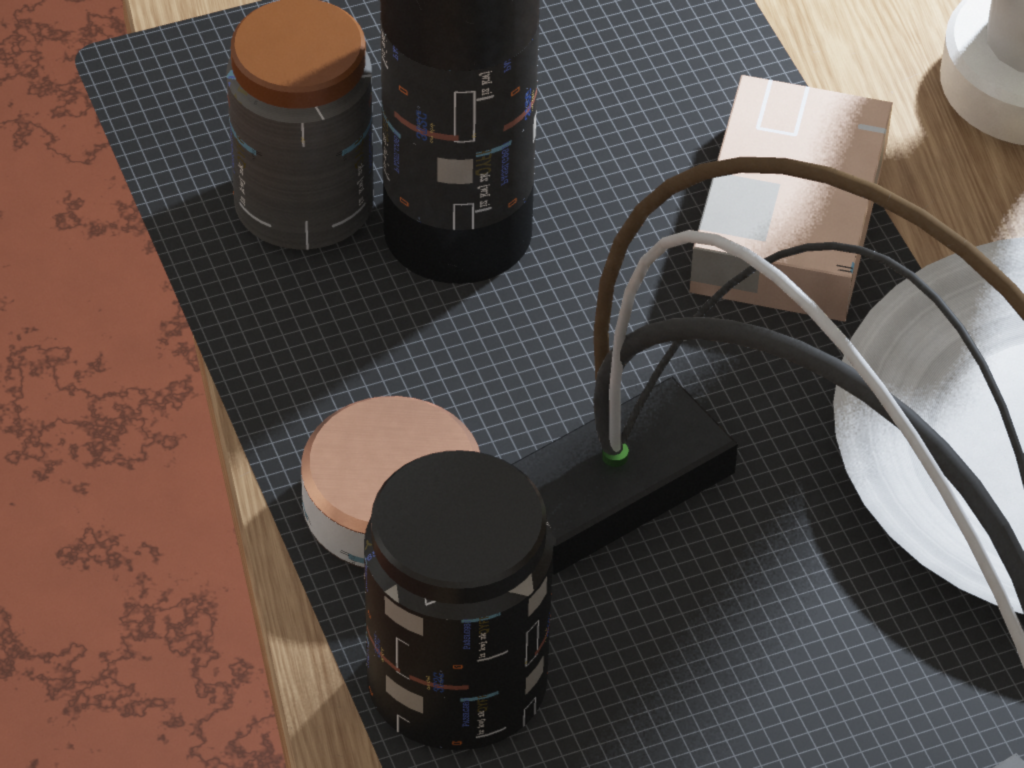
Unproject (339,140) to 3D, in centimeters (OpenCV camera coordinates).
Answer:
(-8.5, -11.9, 174.2)

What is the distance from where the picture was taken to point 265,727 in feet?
8.460

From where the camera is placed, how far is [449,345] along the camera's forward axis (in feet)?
5.778

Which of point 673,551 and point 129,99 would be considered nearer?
point 673,551

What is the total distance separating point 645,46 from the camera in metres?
1.901

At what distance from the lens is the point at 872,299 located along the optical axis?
1786 millimetres

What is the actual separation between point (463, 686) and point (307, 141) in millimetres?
316

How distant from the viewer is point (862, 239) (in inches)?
70.36

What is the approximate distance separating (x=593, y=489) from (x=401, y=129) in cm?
20.2

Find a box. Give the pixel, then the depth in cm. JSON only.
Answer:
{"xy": [790, 201], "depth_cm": 178.2}

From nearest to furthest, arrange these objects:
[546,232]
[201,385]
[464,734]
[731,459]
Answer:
[464,734]
[731,459]
[546,232]
[201,385]

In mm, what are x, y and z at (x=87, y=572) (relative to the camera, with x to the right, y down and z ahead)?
(-319, 142, 2667)

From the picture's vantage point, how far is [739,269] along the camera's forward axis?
5.789ft

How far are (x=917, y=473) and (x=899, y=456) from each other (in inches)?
0.47

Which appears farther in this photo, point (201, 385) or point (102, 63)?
point (201, 385)

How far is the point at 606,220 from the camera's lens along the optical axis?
1.818 meters

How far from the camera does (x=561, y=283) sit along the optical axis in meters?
1.789

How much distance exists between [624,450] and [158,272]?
1.238m
